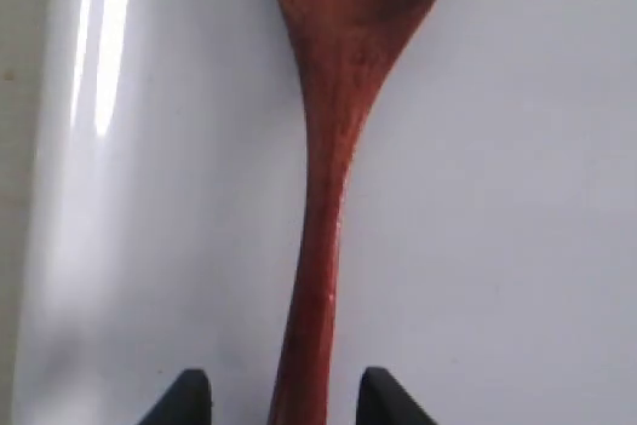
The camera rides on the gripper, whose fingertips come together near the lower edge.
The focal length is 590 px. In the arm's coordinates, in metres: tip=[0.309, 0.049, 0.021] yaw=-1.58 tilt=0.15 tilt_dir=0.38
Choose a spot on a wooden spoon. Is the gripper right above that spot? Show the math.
Wooden spoon: pixel (348, 38)
Going straight down, the gripper lands at: (290, 379)
Gap right in the picture ~ 0.010 m
Gap up in the picture ~ 0.075 m
Picture right, in the arm's axes = (cos(yaw), sin(yaw)) = (cos(-1.58), sin(-1.58)) = (-0.009, -1.000)
Picture up, in the arm's axes = (-sin(yaw), cos(yaw)) = (1.000, -0.009)
Move = gap right * picture right + gap up * picture up = 0.010 * (-0.009, -1.000) + 0.075 * (1.000, -0.009) = (0.075, -0.011) m
Target = tip + move = (0.309, 0.049) + (0.075, -0.011) = (0.384, 0.038) m
Length of the move = sqrt(0.075**2 + (-0.011)**2) = 0.076 m
Lined up (within 0.02 m)? 0.076 >= 0.02, so no
